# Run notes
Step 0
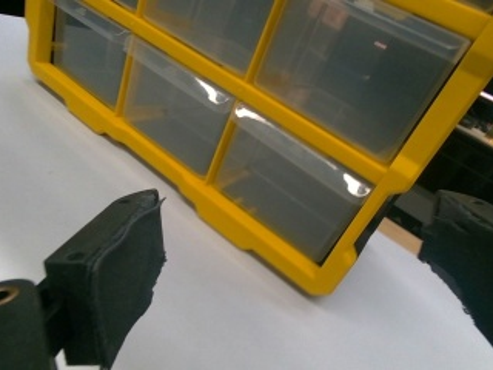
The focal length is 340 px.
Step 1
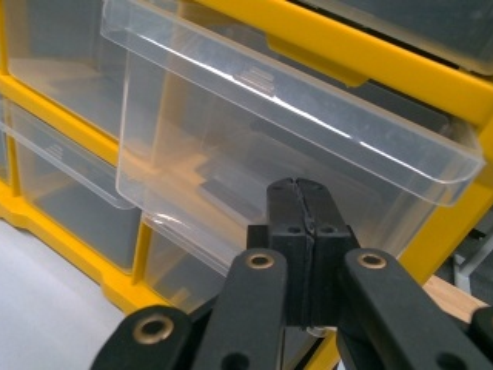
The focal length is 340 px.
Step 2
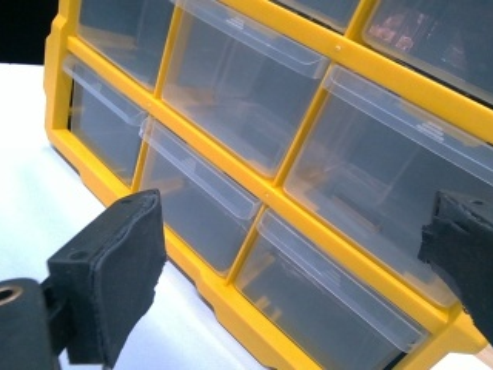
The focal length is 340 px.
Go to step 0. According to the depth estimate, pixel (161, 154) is 0.309 meters from the camera.
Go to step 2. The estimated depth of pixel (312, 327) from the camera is 0.221 meters.
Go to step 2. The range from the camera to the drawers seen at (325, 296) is 0.207 meters.
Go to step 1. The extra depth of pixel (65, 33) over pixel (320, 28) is 0.068 meters.
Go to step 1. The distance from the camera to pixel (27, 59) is 0.199 meters.
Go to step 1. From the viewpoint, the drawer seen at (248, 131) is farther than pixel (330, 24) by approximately 0.026 meters.
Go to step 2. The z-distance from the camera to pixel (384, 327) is 0.179 meters.
